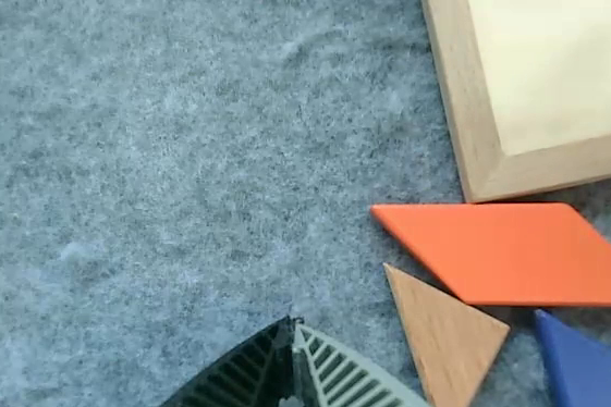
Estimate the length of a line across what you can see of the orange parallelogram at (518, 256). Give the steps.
Physical size ≈ 2.5 cm
Endpoints: (518, 204), (518, 305)
Apparent size = 305 − 204 = 101 px
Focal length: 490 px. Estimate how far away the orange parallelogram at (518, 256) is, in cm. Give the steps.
Depth = focal length × physical size / apparent size = 490 × 2.5 / 101 = 12.1 cm
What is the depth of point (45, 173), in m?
0.146
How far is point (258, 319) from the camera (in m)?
0.136
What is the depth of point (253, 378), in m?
0.108
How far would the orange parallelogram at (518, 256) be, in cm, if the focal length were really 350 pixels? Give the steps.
Depth = focal length × physical size / apparent size = 350 × 2.5 / 101 = 8.7 cm
